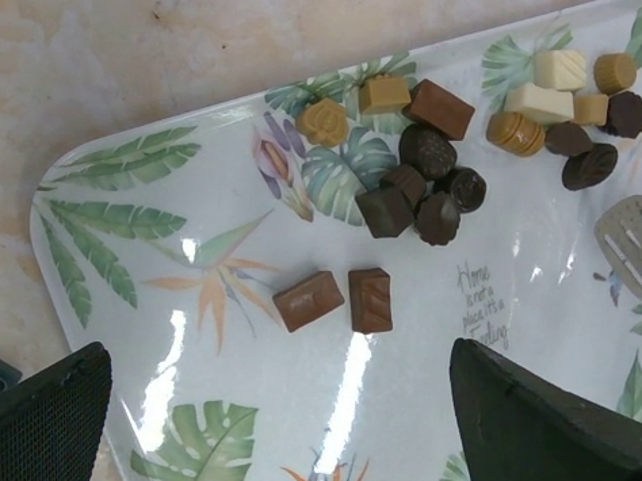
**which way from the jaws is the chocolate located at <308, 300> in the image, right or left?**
Right.

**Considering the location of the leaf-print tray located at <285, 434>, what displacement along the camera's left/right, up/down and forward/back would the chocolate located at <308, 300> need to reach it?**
Left 12 mm, down 80 mm and forward 26 mm.

